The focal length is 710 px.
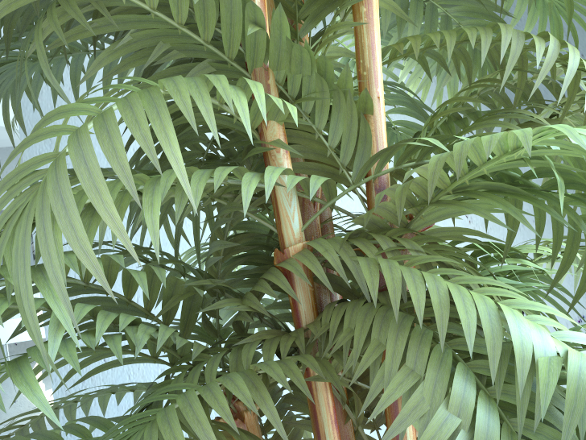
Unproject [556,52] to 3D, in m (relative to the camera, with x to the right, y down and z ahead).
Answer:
(0.24, -0.15, 0.66)

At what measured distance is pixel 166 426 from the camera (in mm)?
483

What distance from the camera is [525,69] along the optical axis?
736 mm

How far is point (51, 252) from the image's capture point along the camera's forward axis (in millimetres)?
420

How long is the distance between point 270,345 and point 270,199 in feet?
0.49

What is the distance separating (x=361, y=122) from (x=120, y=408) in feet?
4.01

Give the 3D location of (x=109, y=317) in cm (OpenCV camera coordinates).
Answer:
(-14, 8, 55)

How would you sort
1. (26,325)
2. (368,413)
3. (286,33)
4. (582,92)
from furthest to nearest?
1. (582,92)
2. (368,413)
3. (286,33)
4. (26,325)

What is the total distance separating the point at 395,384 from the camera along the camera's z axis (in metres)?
0.48

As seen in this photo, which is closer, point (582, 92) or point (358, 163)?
point (358, 163)

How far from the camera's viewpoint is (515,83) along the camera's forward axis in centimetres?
81

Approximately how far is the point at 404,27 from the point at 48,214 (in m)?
0.58

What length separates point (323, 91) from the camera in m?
0.63

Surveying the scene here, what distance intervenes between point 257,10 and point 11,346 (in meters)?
1.30

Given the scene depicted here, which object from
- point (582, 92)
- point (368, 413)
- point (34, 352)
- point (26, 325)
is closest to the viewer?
point (26, 325)

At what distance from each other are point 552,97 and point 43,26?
153 cm

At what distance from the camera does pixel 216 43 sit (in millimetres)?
641

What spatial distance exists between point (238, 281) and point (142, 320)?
960 millimetres

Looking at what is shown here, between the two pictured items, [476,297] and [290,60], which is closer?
[476,297]

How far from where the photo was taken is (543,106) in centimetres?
81

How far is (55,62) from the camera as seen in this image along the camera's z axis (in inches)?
35.3

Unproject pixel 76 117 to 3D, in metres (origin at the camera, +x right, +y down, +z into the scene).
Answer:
(-0.51, -0.24, 1.69)

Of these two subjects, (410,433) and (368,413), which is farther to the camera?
(368,413)
